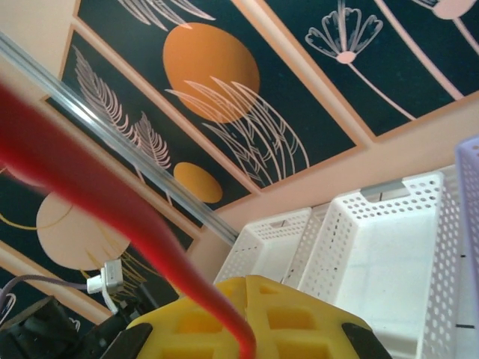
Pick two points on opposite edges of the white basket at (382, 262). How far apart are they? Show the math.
True size ≈ 26.2 cm
Edge pixels: (292, 261), (458, 266)
Size in pixels = √((458 - 292)² + (266 - 261)²) = 166 px
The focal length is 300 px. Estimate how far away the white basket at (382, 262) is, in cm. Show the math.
Distance = focal length × true size / size in pixels = 300 × 26.2 / 166 = 47.3 cm
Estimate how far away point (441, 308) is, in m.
0.35
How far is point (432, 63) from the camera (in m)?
0.45
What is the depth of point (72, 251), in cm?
77.2
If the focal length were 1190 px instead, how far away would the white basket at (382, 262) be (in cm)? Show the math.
Distance = focal length × true size / size in pixels = 1190 × 26.2 / 166 = 187.8 cm
